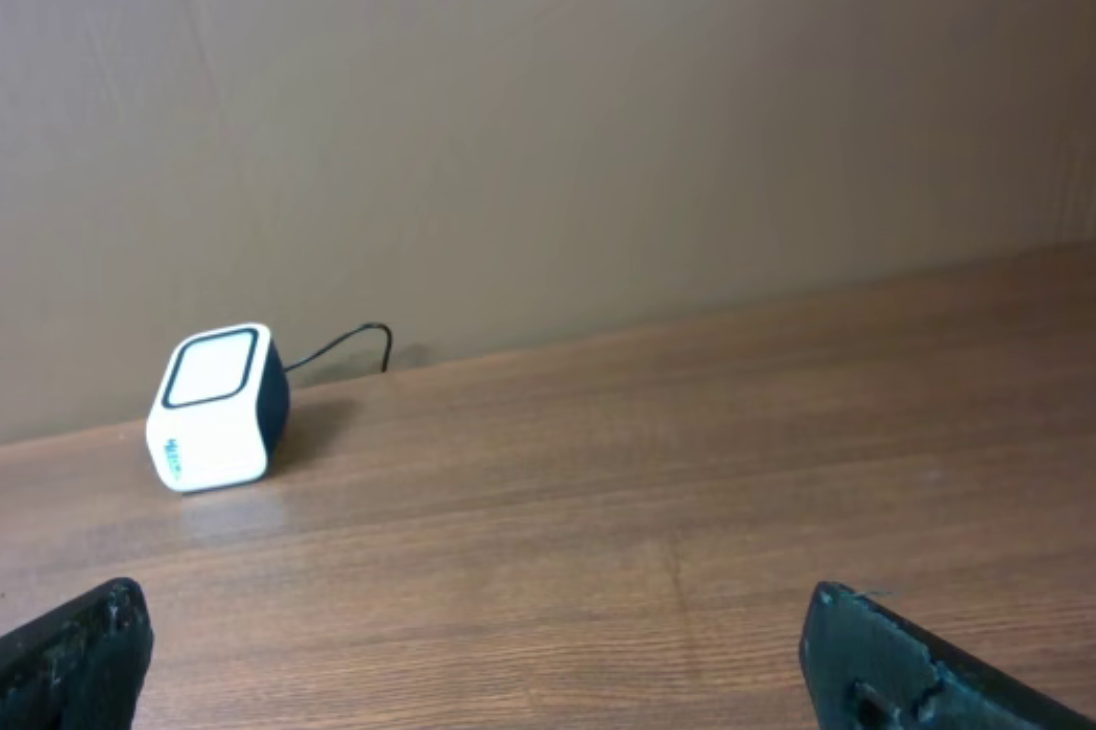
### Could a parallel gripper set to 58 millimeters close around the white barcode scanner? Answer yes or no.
no

